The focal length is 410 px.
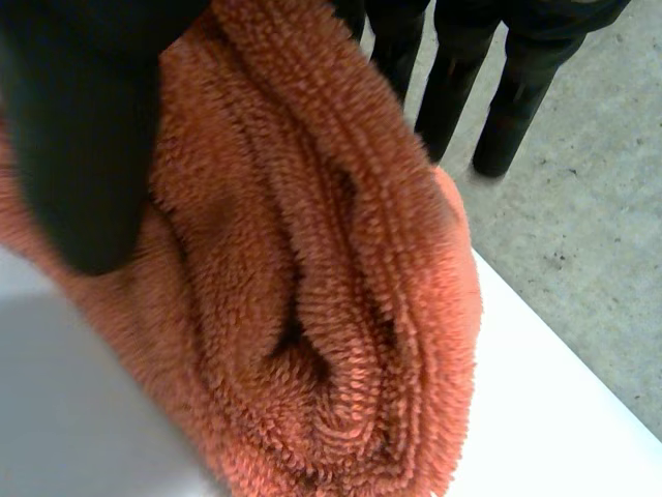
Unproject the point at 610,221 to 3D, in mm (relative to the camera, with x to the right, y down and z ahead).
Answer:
(373, -32, 532)

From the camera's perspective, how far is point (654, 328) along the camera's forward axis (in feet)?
1.679

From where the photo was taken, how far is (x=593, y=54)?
539mm

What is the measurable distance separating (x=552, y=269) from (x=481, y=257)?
0.097m

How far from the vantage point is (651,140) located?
0.509 meters

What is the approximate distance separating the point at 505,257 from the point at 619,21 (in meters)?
0.338

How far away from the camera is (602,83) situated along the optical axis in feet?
1.752

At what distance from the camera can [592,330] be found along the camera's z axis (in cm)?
54.5

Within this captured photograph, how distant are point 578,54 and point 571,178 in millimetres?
168

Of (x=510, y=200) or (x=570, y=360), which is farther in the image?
(x=510, y=200)

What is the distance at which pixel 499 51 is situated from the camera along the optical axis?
1.955 feet

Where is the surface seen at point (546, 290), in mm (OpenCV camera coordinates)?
(309, 64, 572)

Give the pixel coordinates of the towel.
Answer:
(311, 291)

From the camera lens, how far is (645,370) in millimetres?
516

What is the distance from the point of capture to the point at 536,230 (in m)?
0.576

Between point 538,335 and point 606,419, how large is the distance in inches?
4.18
